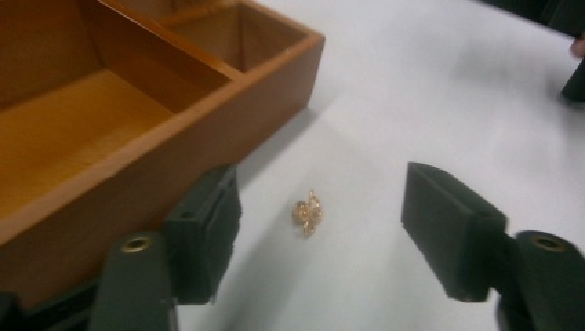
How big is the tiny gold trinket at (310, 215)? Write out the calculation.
Physical size ≈ 1.4 cm
Endpoints: (299, 202), (317, 224)
Apparent size = √((317 − 299)² + (224 − 202)²) = 28 px
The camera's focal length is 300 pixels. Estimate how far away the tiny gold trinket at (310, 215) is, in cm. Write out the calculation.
Distance = focal length × physical size ÷ apparent size = 300 × 1.4 ÷ 28 = 15.0 cm
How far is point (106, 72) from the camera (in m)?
0.19
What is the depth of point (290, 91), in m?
0.17
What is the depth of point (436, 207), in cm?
7.6
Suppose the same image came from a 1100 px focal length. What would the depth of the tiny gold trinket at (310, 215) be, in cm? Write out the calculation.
Distance = focal length × physical size ÷ apparent size = 1100 × 1.4 ÷ 28 = 55.0 cm
